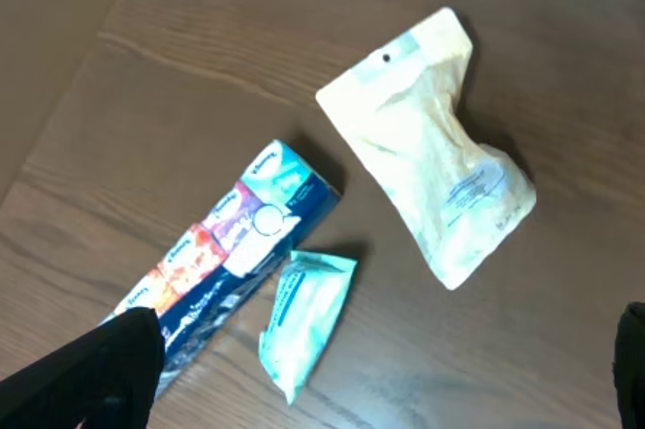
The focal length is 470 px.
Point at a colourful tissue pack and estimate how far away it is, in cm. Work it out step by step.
Position in the image: (236, 245)
Opposite edges: (185, 233), (250, 295)
Apparent size = √((250 − 185)² + (295 − 233)²) = 90 px
Actual size ≈ 8.2 cm
Depth = focal length × actual size ÷ apparent size = 470 × 8.2 ÷ 90 = 42.8 cm
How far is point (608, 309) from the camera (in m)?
0.393
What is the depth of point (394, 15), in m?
0.513
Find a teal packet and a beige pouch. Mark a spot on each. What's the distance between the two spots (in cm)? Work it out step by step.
Teal packet: pixel (316, 274), depth ≈ 40.0 cm
Beige pouch: pixel (458, 189), depth ≈ 39.9 cm
Gap in the image plane ≈ 14.0 cm
Depth gap = 40.0 − 39.9 = 0.1 cm
Distance = √(gap in the image plane² + depth gap²) = √(14.0² + 0.1²) = 14.0 cm
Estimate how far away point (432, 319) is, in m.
0.419
